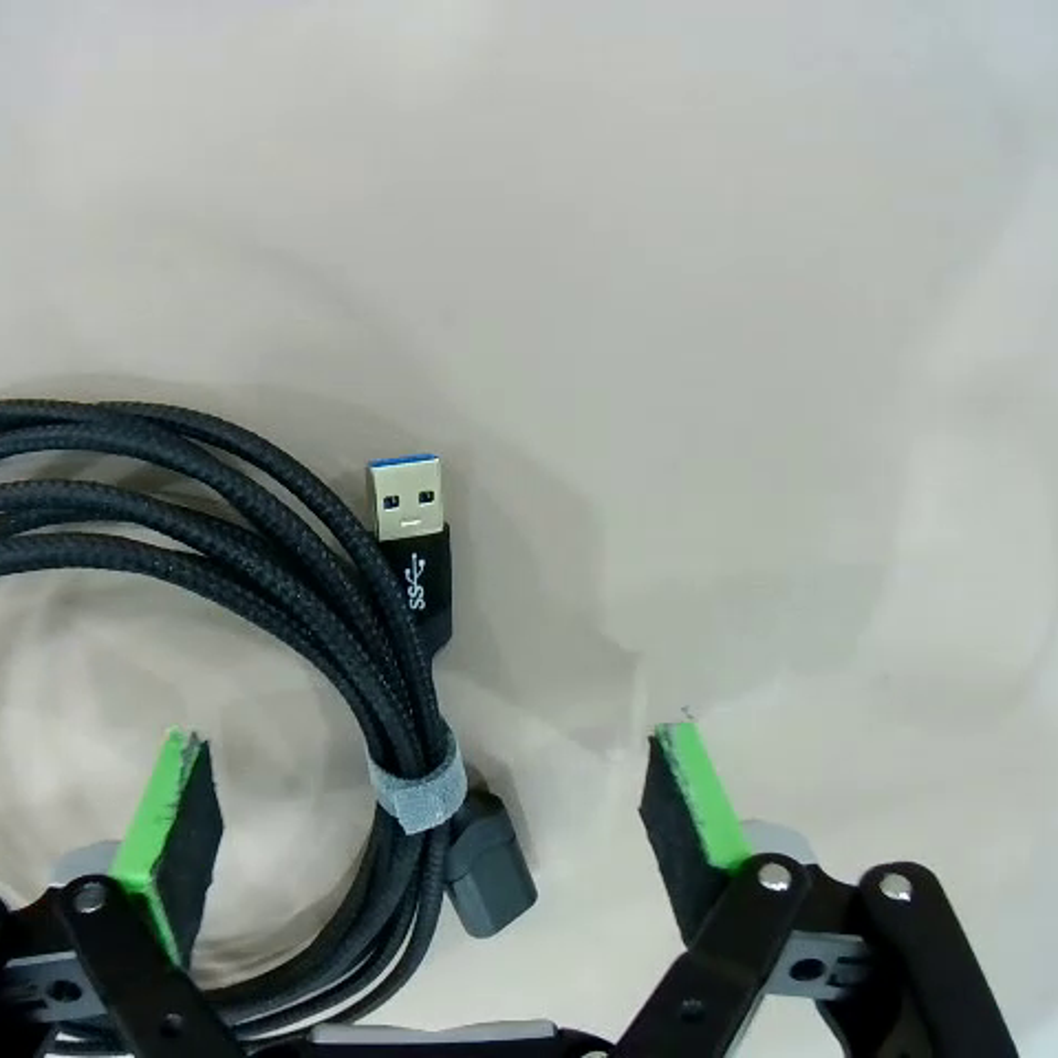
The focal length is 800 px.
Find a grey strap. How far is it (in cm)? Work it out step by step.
Location: (419, 790)
Endpoints: (380, 802), (464, 767)
Size in the image = sqrt((464 - 380)^2 + (802 - 767)^2) = 91 px
Physical size: about 1.6 cm
Depth = focal length * physical size / size in the image = 800 * 1.6 / 91 = 14.1 cm
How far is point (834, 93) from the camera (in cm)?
11.4
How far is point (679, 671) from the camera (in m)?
0.151
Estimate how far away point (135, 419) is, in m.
0.120
